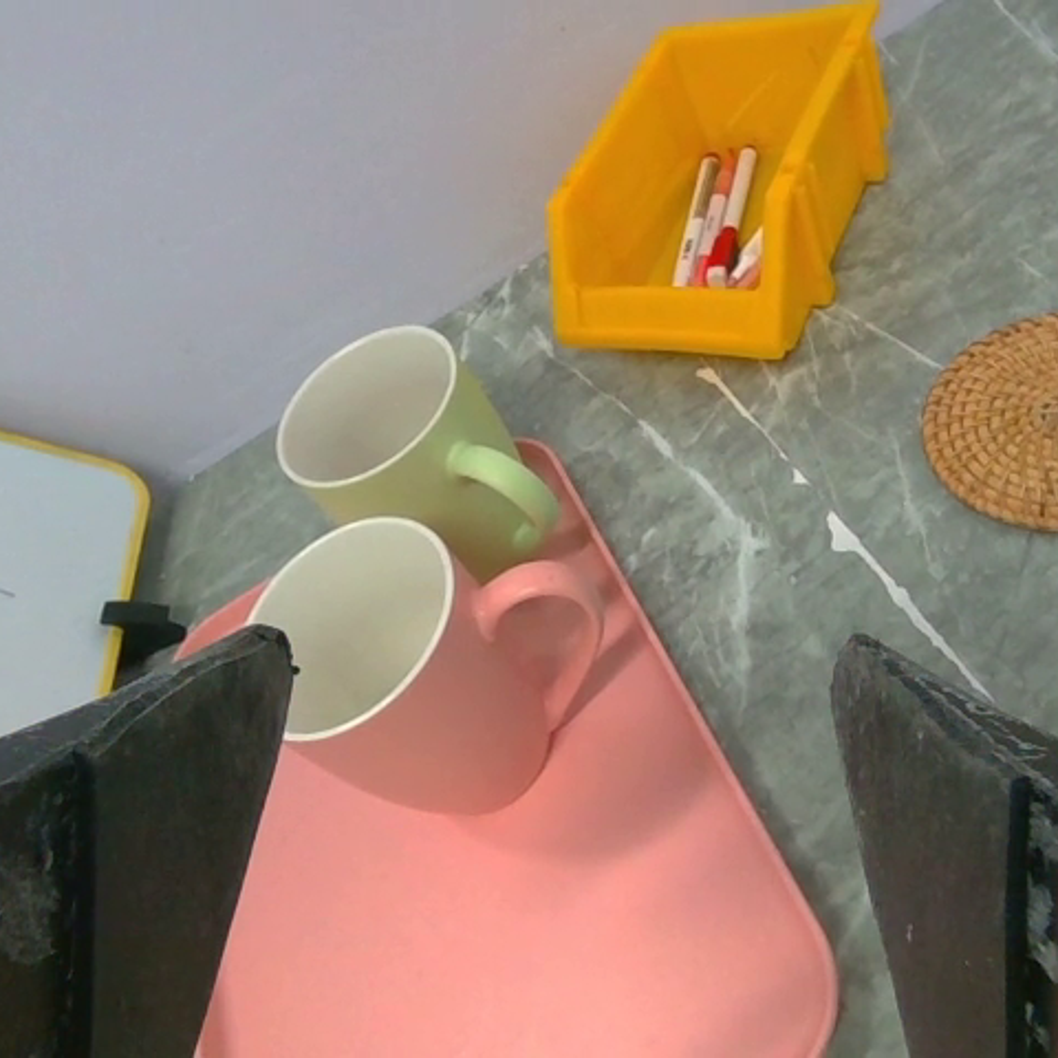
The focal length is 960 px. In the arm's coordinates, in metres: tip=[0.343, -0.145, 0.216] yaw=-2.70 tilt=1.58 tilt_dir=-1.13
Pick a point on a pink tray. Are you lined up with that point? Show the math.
Pink tray: at (580, 924)
Spot straight below the gripper: (810, 972)
Error right in the image ≈ -0.077 m
Error up in the image ≈ 0.023 m
Image right, in the arm's axes = (cos(yaw), sin(yaw)) = (cos(-2.70), sin(-2.70)) = (-0.904, -0.427)
Image up, in the arm's axes = (-sin(yaw), cos(yaw)) = (0.427, -0.904)
Move = error right · image right + error up · image up = -0.077 · (-0.904, -0.427) + 0.023 · (0.427, -0.904) = (0.079, 0.012) m
Goal = tip + move = (0.343, -0.145) + (0.079, 0.012) = (0.422, -0.133) m
Length of the move = √(0.079² + 0.012²) = 0.080 m
Lined up (within 0.02 m)? 0.080 ≥ 0.02, so no
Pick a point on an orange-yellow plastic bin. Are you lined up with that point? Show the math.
Orange-yellow plastic bin: at (750, 82)
Spot straight below the gripper: (810, 972)
Error right in the image ≈ 0.038 m, after correcting for the viewing angle (in raw pixels, the point is left of the landing spot)
Error up in the image ≈ 0.421 m
Image right, in the arm's axes = (cos(yaw), sin(yaw)) = (cos(-2.70), sin(-2.70)) = (-0.904, -0.427)
Image up, in the arm's axes = (-sin(yaw), cos(yaw)) = (0.427, -0.904)
Move = error right · image right + error up · image up = 0.038 · (-0.904, -0.427) + 0.421 · (0.427, -0.904) = (0.145, -0.397) m
Goal = tip + move = (0.343, -0.145) + (0.145, -0.397) = (0.488, -0.542) m
Length of the move = √(0.145² + (-0.397)²) = 0.423 m
Lined up (within 0.02 m)? 0.423 ≥ 0.02, so no
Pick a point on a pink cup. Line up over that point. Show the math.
Pink cup: at (419, 717)
Spot straight below the gripper: (810, 972)
Error right in the image ≈ -0.094 m
Error up in the image ≈ 0.061 m
Image right, in the arm's axes = (cos(yaw), sin(yaw)) = (cos(-2.70), sin(-2.70)) = (-0.904, -0.427)
Image up, in the arm's axes = (-sin(yaw), cos(yaw)) = (0.427, -0.904)
Move = error right · image right + error up · image up = -0.094 · (-0.904, -0.427) + 0.061 · (0.427, -0.904) = (0.111, -0.015) m
Goal = tip + move = (0.343, -0.145) + (0.111, -0.015) = (0.454, -0.160) m
Length of the move = √(0.111² + (-0.015)²) = 0.112 m
Lined up before moving (within 0.02 m)? 0.112 ≥ 0.02, so no
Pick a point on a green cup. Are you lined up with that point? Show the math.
Green cup: at (430, 446)
Spot straight below the gripper: (810, 972)
Error right in the image ≈ -0.098 m
Error up in the image ≈ 0.166 m
Image right, in the arm's axes = (cos(yaw), sin(yaw)) = (cos(-2.70), sin(-2.70)) = (-0.904, -0.427)
Image up, in the arm's axes = (-sin(yaw), cos(yaw)) = (0.427, -0.904)
Move = error right · image right + error up · image up = -0.098 · (-0.904, -0.427) + 0.166 · (0.427, -0.904) = (0.159, -0.108) m
Goal = tip + move = (0.343, -0.145) + (0.159, -0.108) = (0.502, -0.253) m
Length of the move = √(0.159² + (-0.108)²) = 0.192 m
Lined up (within 0.02 m)? 0.192 ≥ 0.02, so no
